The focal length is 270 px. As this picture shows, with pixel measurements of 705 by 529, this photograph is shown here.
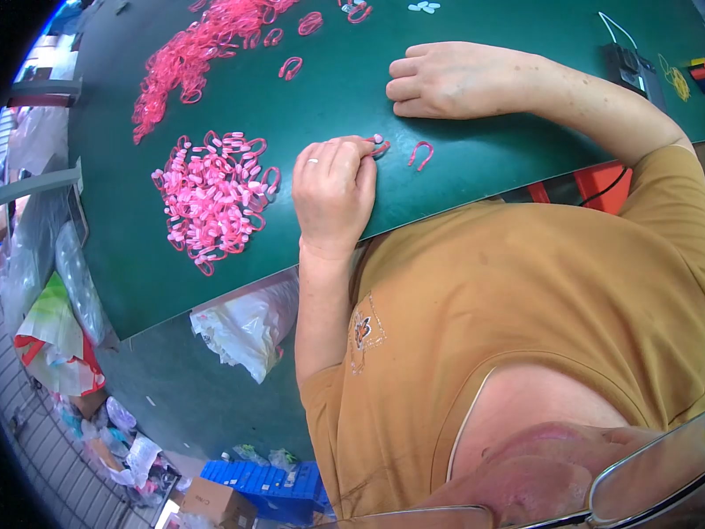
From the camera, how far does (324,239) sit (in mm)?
283

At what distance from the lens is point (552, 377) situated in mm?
123

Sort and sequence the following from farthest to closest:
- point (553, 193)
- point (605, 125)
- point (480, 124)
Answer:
point (553, 193)
point (480, 124)
point (605, 125)

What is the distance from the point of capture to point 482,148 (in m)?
0.281

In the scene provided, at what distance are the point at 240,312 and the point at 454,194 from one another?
764 mm

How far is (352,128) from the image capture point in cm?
29.1

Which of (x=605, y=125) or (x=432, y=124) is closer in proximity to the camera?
(x=605, y=125)

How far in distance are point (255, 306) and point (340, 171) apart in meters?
0.724

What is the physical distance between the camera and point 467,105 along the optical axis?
0.634 ft

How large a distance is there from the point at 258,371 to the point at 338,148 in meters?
0.743

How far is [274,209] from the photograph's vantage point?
1.102 feet

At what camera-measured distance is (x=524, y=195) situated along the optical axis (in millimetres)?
929

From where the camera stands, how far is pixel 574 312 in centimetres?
13.7

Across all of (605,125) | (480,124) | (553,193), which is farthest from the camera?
(553,193)

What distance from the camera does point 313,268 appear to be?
305mm

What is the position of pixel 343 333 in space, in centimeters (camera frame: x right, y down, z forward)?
(-1.2, 9.0, 34.6)

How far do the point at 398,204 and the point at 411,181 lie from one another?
3.1cm

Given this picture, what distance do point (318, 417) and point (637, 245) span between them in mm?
350

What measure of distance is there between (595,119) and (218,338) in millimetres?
897

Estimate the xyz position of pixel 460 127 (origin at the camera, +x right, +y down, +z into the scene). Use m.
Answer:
(0.126, -0.168, 0.280)

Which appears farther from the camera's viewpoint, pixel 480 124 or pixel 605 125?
pixel 480 124

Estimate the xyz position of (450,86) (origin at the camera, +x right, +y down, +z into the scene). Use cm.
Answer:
(8.0, -15.6, 18.6)

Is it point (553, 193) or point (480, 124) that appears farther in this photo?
point (553, 193)
